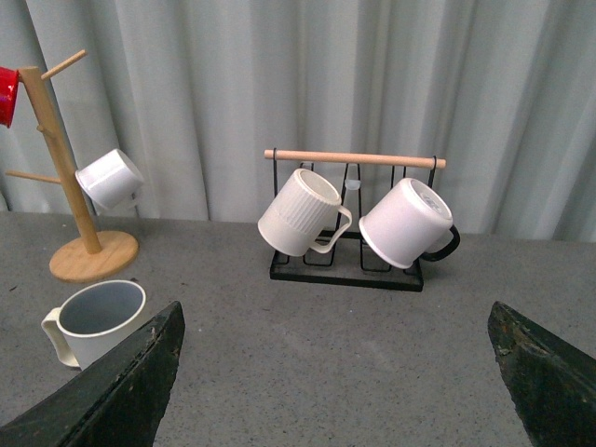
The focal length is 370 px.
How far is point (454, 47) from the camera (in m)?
0.553
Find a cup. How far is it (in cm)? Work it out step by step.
Location: (307, 202)
Edge pixels: (281, 252), (331, 185)
Apparent size = √((331 - 281)² + (252 - 185)²) = 84 px
True size ≈ 11.4 cm
Depth = focal length × true size / apparent size = 370 × 11.4 / 84 = 50.2 cm
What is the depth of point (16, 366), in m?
0.422
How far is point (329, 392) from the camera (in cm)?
39.4
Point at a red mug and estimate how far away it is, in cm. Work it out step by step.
Location: (9, 76)
Edge pixels: (9, 70), (9, 127)
Apparent size = 127 - 70 = 57 px
True size ≈ 6.6 cm
Depth = focal length × true size / apparent size = 370 × 6.6 / 57 = 42.8 cm
